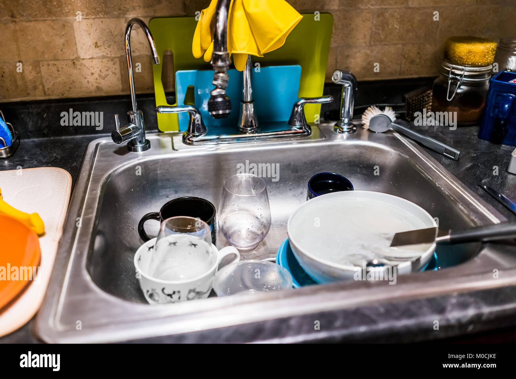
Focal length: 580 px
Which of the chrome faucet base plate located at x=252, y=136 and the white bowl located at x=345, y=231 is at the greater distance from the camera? The chrome faucet base plate.
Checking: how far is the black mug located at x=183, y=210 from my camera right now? 39.2 inches.
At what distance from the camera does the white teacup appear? 31.1 inches.
